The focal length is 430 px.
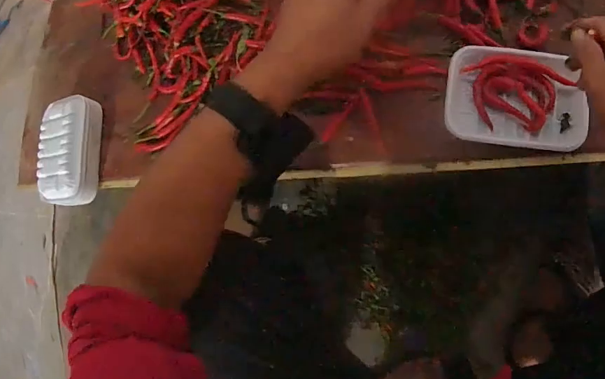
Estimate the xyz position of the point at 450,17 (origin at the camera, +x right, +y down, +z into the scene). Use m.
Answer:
(0.135, -0.163, 0.364)

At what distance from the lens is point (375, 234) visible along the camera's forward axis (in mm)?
682

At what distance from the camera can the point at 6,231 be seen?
103.6 centimetres

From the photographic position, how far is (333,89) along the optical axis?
40.9 cm

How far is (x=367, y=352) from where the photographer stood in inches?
26.43

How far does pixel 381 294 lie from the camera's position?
66.8cm

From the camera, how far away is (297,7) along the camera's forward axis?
1.012 feet

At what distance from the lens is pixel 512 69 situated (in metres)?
0.352

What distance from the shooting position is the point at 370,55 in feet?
1.294

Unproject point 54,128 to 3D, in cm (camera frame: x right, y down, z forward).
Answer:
(-32.9, -7.0, 49.0)

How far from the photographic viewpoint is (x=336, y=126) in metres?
0.415
